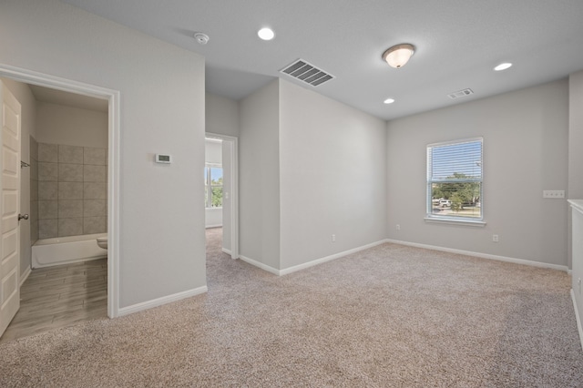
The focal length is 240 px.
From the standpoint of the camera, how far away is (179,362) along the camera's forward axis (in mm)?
1703

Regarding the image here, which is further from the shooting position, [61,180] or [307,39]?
[61,180]

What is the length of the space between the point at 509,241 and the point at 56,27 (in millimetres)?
6395

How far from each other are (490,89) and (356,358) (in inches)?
178

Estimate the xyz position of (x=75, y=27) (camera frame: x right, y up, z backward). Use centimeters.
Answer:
(-191, 147, -214)

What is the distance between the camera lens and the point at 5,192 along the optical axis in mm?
2059

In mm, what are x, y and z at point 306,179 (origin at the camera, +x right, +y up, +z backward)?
(240, 225, -3861)

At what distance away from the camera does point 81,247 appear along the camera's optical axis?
4.24 meters

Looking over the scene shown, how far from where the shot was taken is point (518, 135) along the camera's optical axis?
13.0ft

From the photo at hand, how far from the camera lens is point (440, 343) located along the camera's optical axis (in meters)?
1.89

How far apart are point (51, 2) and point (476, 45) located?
4136 millimetres

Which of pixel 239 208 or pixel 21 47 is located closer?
pixel 21 47

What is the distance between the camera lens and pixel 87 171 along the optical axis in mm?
4688

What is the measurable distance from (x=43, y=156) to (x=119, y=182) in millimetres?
3307

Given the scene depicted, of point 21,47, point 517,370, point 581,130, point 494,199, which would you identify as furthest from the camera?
point 494,199

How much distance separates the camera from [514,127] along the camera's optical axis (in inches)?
157

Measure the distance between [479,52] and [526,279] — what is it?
9.76 feet

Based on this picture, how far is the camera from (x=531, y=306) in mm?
2469

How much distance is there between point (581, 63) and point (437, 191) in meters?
2.56

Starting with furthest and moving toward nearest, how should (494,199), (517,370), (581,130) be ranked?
1. (494,199)
2. (581,130)
3. (517,370)

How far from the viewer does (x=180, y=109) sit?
2.71 metres

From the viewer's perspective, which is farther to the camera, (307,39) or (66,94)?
(66,94)

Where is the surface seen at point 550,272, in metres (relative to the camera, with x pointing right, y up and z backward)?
(3.72, -1.13, -3.48)
